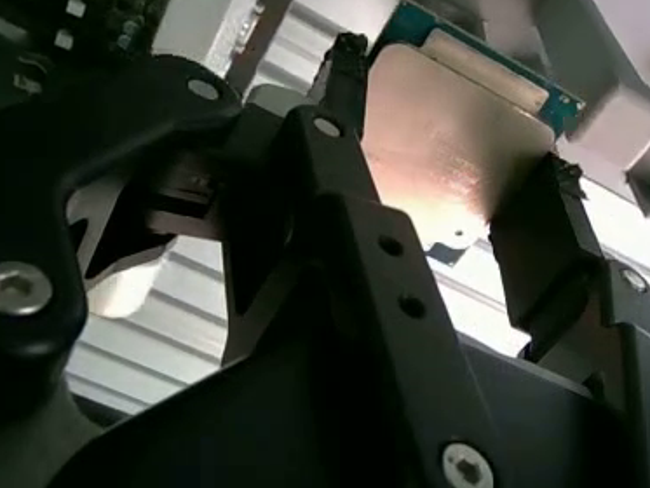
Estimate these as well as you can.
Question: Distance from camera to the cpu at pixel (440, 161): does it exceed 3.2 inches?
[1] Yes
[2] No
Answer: 1

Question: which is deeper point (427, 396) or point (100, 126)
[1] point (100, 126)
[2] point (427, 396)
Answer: 1

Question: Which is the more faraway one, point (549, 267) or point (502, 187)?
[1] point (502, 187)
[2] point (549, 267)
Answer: 1

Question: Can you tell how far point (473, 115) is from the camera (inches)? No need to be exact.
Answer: 5 inches

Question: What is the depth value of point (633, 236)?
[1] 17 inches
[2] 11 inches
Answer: 1

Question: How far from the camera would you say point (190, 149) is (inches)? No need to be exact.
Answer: 4 inches

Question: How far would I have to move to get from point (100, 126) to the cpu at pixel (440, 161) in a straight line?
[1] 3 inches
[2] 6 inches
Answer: 1

